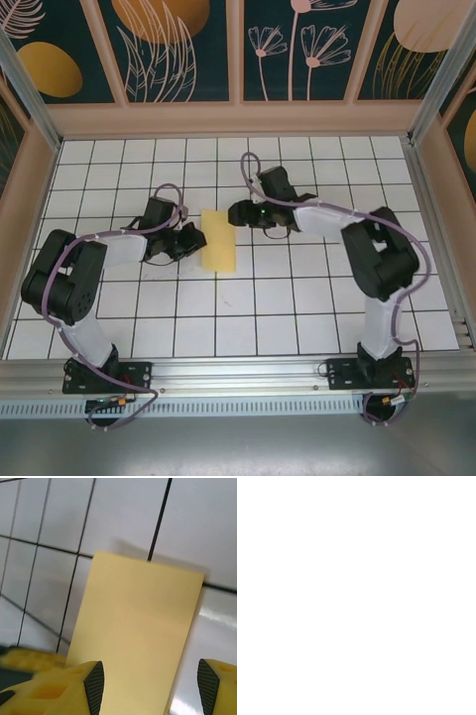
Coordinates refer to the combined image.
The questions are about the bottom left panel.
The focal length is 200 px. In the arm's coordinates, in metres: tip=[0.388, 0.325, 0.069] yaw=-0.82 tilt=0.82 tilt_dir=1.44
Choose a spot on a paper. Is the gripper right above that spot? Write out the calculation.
Paper: pixel (137, 626)
Where the gripper would land: (194, 655)
Error right in the picture ≈ -0.043 m
Error up in the picture ≈ 0.021 m
Picture right, in the arm's axes = (cos(yaw), sin(yaw)) = (cos(-0.82), sin(-0.82)) = (0.682, -0.731)
Picture up, in the arm's axes = (-sin(yaw), cos(yaw)) = (0.731, 0.682)
Move = error right × picture right + error up × picture up = -0.043 × (0.682, -0.731) + 0.021 × (0.731, 0.682) = (-0.014, 0.046) m
Goal = tip + move = (0.388, 0.325) + (-0.014, 0.046) = (0.374, 0.371) m
Length of the move = √((-0.014)² + 0.046²) = 0.048 m
Lined up (within 0.02 m)? 0.048 ≥ 0.02, so no
